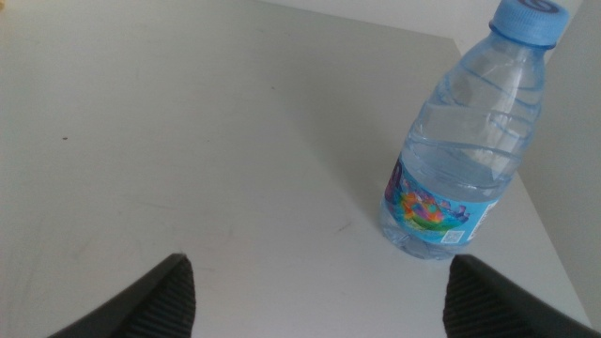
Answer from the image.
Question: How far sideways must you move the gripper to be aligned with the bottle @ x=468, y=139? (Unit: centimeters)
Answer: right by 8 centimeters

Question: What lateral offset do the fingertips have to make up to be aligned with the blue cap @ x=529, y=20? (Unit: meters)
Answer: right by 0.10 meters

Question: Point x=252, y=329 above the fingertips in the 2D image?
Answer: nope

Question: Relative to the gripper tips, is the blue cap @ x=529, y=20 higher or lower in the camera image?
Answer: higher

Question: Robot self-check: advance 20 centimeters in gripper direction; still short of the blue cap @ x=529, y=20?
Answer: nope

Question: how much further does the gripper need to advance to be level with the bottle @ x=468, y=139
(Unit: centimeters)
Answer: 12 centimeters

